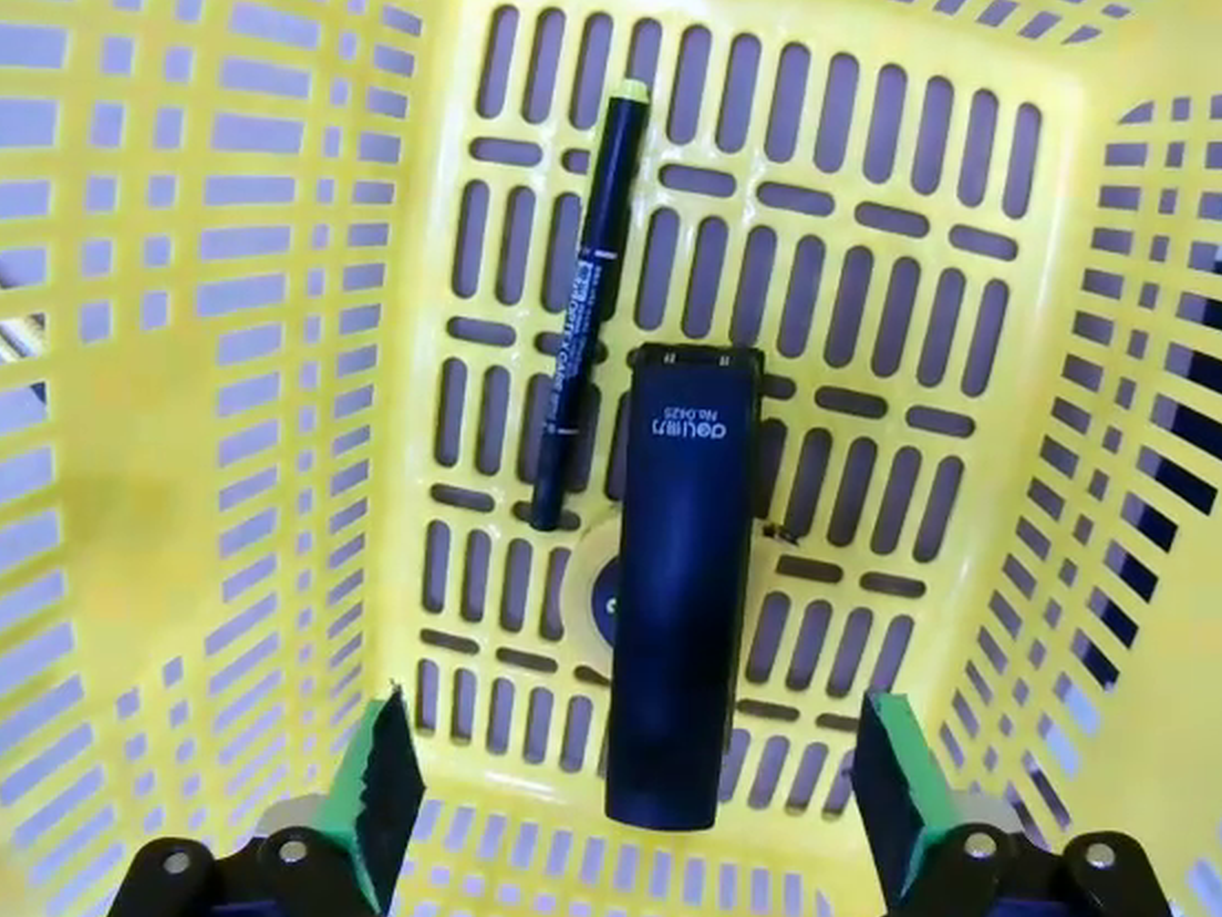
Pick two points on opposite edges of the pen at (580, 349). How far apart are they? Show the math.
Real size ≈ 13.2 cm
Edge pixels: (546, 531), (633, 80)
Apparent size = √((633 − 546)² + (531 − 80)²) = 459 px
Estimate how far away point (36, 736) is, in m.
0.12
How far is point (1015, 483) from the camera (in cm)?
21.7
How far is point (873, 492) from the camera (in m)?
0.23
